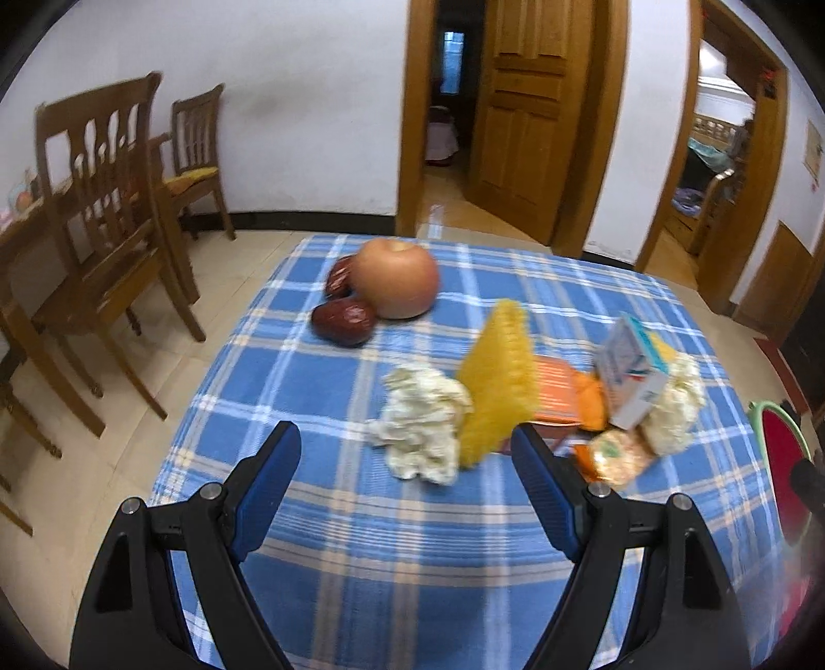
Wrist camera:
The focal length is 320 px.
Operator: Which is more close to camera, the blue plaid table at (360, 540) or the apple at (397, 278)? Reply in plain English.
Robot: In this photo, of the blue plaid table at (360, 540) and the apple at (397, 278), the one closer to the camera is the blue plaid table.
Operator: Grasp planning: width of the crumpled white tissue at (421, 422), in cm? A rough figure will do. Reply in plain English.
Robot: The estimated width of the crumpled white tissue at (421, 422) is 4 cm.
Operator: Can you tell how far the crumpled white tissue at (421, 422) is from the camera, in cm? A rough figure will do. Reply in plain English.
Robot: From the viewpoint of this photo, the crumpled white tissue at (421, 422) is 16 cm away.
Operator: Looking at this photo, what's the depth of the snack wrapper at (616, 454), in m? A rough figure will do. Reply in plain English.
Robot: From the viewpoint of this photo, the snack wrapper at (616, 454) is 0.16 m away.
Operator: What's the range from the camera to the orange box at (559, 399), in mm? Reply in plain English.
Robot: The distance between the lens and the orange box at (559, 399) is 164 mm.
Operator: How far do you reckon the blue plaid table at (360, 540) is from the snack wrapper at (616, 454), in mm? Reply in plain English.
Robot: The vector from the blue plaid table at (360, 540) to the snack wrapper at (616, 454) has a length of 162 mm.
